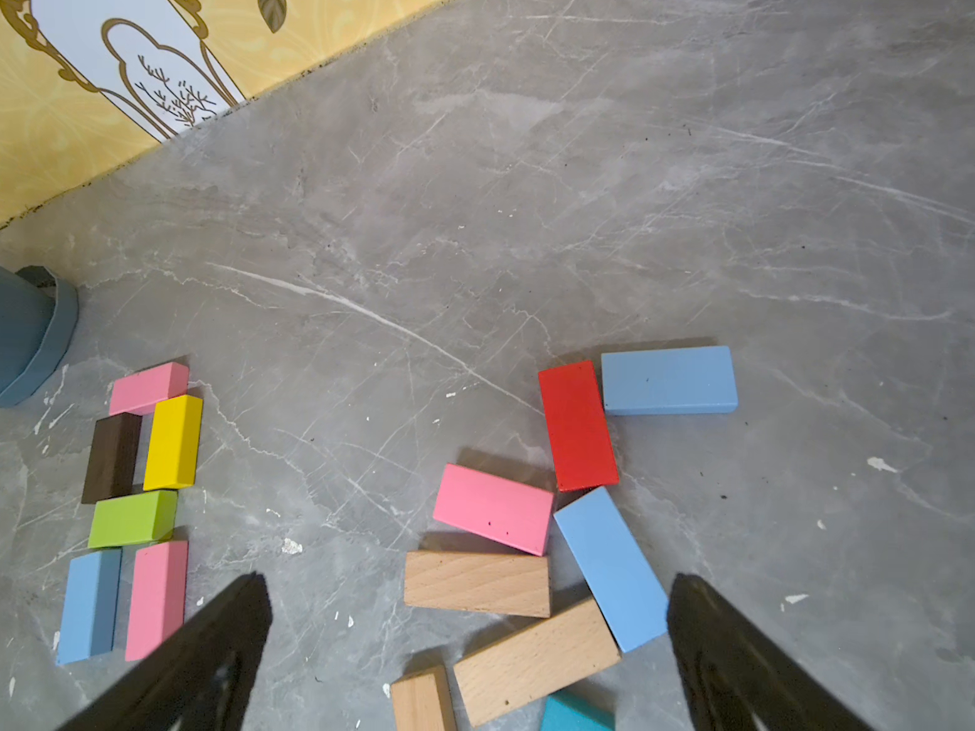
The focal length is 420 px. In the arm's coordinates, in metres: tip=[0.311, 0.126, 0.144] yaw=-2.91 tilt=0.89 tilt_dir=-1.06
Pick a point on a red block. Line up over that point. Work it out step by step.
Red block: pixel (586, 465)
Spot straight below the gripper: (545, 568)
Error right in the image ≈ 0.024 m
Error up in the image ≈ 0.044 m
Image right, in the arm's axes = (cos(yaw), sin(yaw)) = (cos(-2.91), sin(-2.91)) = (-0.973, -0.230)
Image up, in the arm's axes = (-sin(yaw), cos(yaw)) = (0.230, -0.973)
Move = error right × image right + error up × image up = 0.024 × (-0.973, -0.230) + 0.044 × (0.230, -0.973) = (-0.013, -0.048) m
Goal = tip + move = (0.311, 0.126) + (-0.013, -0.048) = (0.298, 0.078) m
Distance to move = √((-0.013)² + (-0.048)²) = 0.050 m
Lined up before moving (within 0.02 m)? 0.050 ≥ 0.02, so no
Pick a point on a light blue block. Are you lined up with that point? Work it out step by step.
Light blue block: pixel (92, 585)
Spot straight below the gripper: (545, 568)
Error right in the image ≈ -0.307 m
Error up in the image ≈ -0.019 m
Image right, in the arm's axes = (cos(yaw), sin(yaw)) = (cos(-2.91), sin(-2.91)) = (-0.973, -0.230)
Image up, in the arm's axes = (-sin(yaw), cos(yaw)) = (0.230, -0.973)
Move = error right × image right + error up × image up = -0.307 × (-0.973, -0.230) + (-0.019) × (0.230, -0.973) = (0.294, 0.089) m
Goal = tip + move = (0.311, 0.126) + (0.294, 0.089) = (0.605, 0.215) m
Distance to move = √(0.294² + 0.089²) = 0.307 m
Lined up (within 0.02 m)? 0.307 ≥ 0.02, so no
